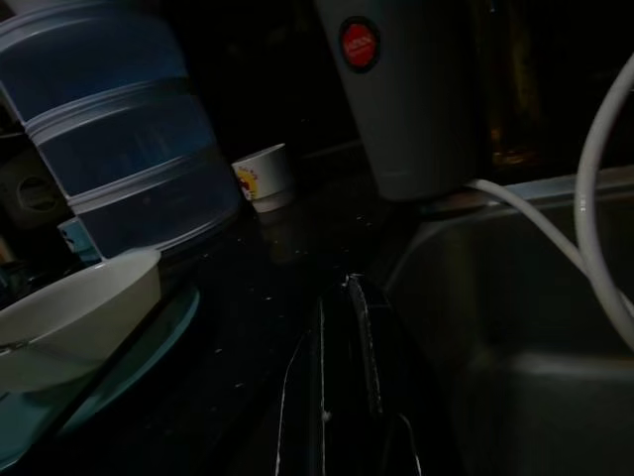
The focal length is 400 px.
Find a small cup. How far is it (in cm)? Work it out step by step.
Pixel: (265, 178)
Opposite edges: (257, 152), (278, 207)
Size in pixels = √((278 − 257)² + (207 − 152)²) = 59 px
Physical size ≈ 8.3 cm
Distance from the camera = focal length × physical size ÷ size in pixels = 400 × 8.3 ÷ 59 = 56.3 cm
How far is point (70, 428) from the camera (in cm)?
20.4
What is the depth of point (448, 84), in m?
0.367
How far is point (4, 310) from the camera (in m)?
0.342
